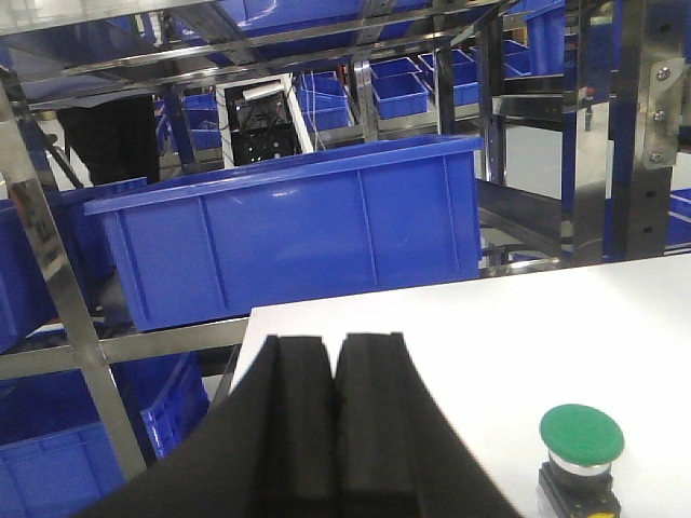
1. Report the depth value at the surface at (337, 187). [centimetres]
Somewhere near 60.8 centimetres.
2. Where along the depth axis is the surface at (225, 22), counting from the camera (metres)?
It's about 0.746 metres away.
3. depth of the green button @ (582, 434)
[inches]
10.2 inches, roughly.
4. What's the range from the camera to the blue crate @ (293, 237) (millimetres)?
That's 622 millimetres.
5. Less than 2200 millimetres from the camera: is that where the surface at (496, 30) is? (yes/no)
yes
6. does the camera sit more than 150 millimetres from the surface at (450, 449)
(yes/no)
no
